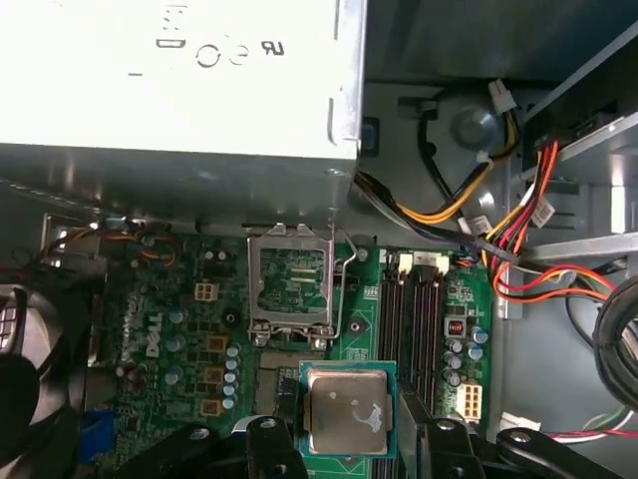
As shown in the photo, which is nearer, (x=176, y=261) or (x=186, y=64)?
(x=186, y=64)

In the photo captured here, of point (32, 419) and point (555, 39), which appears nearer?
point (32, 419)

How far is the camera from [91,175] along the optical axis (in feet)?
0.451

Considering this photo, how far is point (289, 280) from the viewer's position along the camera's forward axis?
0.238m

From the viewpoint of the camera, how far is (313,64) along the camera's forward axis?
0.102 metres

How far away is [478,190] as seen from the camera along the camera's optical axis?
0.251m

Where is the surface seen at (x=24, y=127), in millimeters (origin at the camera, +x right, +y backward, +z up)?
(-78, -103, 31)

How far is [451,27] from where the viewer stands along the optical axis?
19.3cm

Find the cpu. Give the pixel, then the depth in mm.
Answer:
(346, 411), 152 mm

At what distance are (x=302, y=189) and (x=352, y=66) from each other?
0.153 feet

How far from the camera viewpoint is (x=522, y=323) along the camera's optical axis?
24.7 centimetres

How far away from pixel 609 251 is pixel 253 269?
0.165 meters

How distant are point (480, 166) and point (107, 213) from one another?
0.210 meters

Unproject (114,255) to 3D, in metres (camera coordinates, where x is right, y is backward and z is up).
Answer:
(-0.119, -0.228, -0.006)

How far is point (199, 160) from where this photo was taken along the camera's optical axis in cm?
10.9

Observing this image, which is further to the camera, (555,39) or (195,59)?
(555,39)

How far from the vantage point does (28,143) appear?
0.337ft

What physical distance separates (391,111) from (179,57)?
17.8 centimetres
